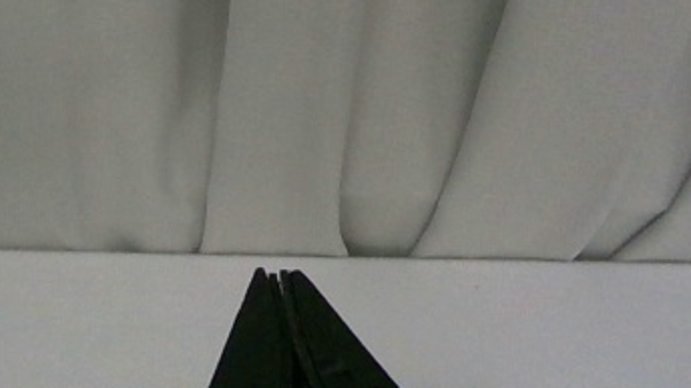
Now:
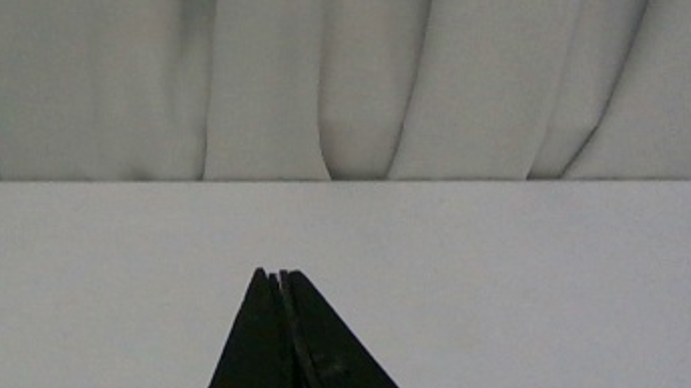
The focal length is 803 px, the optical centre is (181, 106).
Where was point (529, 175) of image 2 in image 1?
[579, 256]
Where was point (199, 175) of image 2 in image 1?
[196, 248]
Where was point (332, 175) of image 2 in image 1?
[350, 252]
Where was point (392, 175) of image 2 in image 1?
[420, 253]
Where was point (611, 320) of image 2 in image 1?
out of view
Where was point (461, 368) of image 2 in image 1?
out of view
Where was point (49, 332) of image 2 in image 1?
out of view
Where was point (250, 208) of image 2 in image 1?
hidden
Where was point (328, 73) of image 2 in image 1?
[353, 143]
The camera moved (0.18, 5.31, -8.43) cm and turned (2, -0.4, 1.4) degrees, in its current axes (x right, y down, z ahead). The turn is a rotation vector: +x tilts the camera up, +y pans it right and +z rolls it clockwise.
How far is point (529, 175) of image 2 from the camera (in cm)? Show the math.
Match in image 1: (579, 256)
Lens distortion: small
With the camera's turn undone = (579, 256) rotated by (-2, 0.4, -1.4) degrees = (593, 276)
Disparity in y = 276 − 175 = 101 px
Pixels from centre = 276 − 106 = 170 px
Depth = (focal length × move down − pixels from centre × move ahead) ÷ disparity = (803 × 5.31 − 170 × (-8.43)) ÷ 101 = (4263.93 − (-1433.1)) ÷ 101 = 5697.03 ÷ 101 = 56.4 cm
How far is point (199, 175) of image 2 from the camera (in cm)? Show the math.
Match in image 1: (196, 248)
Lens distortion: small
With the camera's turn undone = (196, 248) rotated by (-2, 0.4, -1.4) degrees = (206, 277)
Disparity in y = 277 − 175 = 102 px
Pixels from centre = 277 − 106 = 171 px
Depth = (focal length × move down − pixels from centre × move ahead) ÷ disparity = (803 × 5.31 − 171 × (-8.43)) ÷ 102 = (4263.93 − (-1441.53)) ÷ 102 = 5705.46 ÷ 102 = 55.9 cm
